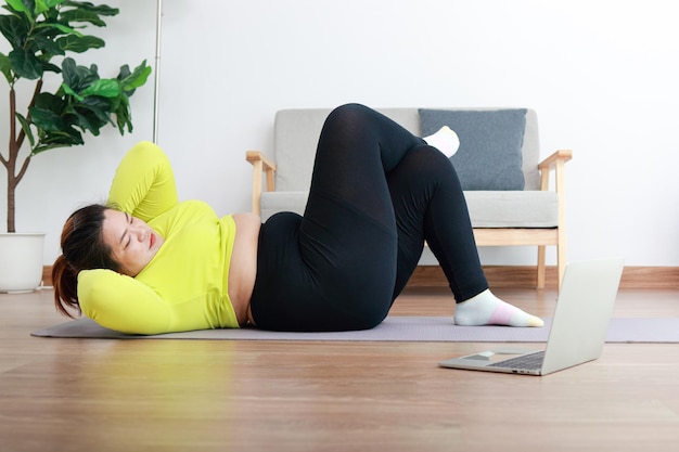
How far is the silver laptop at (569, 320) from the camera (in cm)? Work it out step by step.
Edge pixels: (477, 371), (622, 260)
Physical size ~ 34.1 cm
Size in pixels = sqrt((622 - 477)**2 + (371 - 260)**2) = 183 px
Focal length ~ 800 px
Depth = focal length * physical size / size in pixels = 800 * 34.1 / 183 = 149.1 cm
